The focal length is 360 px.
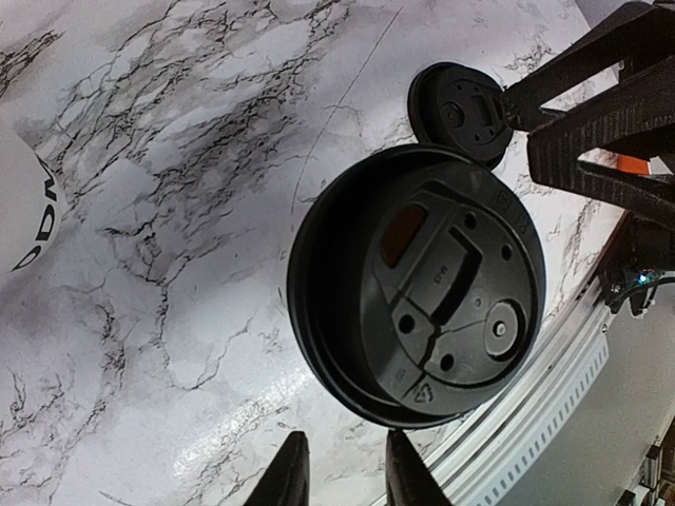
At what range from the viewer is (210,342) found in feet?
0.60

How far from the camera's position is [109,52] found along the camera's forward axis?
15.5 centimetres

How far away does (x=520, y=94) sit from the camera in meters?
0.11

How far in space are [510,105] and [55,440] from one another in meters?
0.29

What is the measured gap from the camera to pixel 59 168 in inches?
5.87

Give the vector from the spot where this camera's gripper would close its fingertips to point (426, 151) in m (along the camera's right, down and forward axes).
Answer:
(0.023, -0.084, 0.004)

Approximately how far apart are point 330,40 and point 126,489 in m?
0.32

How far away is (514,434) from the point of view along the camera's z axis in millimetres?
273

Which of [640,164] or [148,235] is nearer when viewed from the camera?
[148,235]

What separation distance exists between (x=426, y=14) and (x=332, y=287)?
0.852ft

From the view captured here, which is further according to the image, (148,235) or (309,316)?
(148,235)

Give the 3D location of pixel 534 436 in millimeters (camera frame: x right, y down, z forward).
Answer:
(186, 173, 285)

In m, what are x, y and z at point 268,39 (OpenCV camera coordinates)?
(-0.047, -0.138, 0.190)

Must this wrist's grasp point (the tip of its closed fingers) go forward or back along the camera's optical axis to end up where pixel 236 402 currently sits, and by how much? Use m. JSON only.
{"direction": "forward", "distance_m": 0.094}

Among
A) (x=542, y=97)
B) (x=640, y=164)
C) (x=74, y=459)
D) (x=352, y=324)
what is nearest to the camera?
(x=352, y=324)

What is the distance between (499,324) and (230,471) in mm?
182

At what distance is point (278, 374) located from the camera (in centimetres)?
19.6

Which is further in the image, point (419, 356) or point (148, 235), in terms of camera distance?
point (148, 235)

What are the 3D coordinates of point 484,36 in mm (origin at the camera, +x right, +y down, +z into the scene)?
(124, -197, 255)

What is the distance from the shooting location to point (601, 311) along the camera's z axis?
1.052ft

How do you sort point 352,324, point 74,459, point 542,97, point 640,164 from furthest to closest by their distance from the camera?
point 640,164
point 74,459
point 542,97
point 352,324

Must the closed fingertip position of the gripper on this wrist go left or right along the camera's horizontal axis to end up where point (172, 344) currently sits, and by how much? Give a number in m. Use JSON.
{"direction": "left", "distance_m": 0.094}

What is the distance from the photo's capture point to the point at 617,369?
346 millimetres

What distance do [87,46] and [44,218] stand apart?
0.11 m

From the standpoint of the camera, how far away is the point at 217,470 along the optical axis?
0.18m

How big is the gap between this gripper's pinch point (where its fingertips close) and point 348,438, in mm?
134
